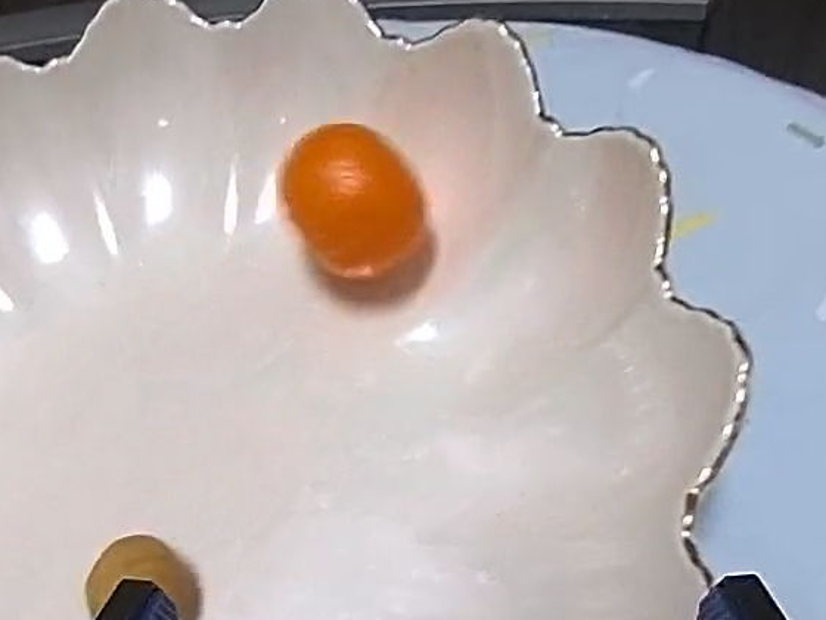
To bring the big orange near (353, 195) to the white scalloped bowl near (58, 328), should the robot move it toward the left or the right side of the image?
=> left
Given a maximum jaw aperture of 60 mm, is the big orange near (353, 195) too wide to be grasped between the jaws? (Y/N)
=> N
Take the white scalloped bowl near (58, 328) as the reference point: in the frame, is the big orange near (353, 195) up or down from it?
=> up
